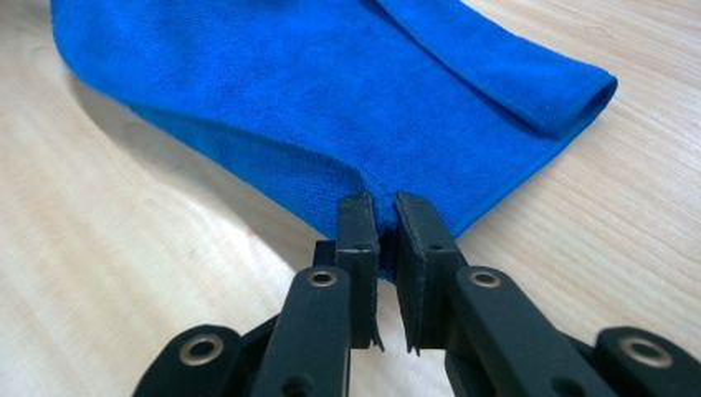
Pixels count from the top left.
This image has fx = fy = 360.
Please tell me the depth of the point at (490, 344) as seen from the camera. Give it in centimetres. Digits only.
5.4

Which sits in front relative to the camera, the point at (108, 30) or the point at (463, 25)?
point at (108, 30)

Estimate the distance between the camera and the point at (496, 240). Give it in centimetres. Digits only.
16.6

Estimate how far the point at (490, 344) lies from the cloth at pixel (331, 91) in the physical scene. Give it in centimetres. Digits only.
17.9

Estimate, in the real 3D scene, the distance from the point at (108, 30) to the point at (22, 42). Give it in centimetres. Digits only.
8.4

What distance separates the point at (447, 197) from the point at (463, 25) (centimetres)? Digits only.
13.5

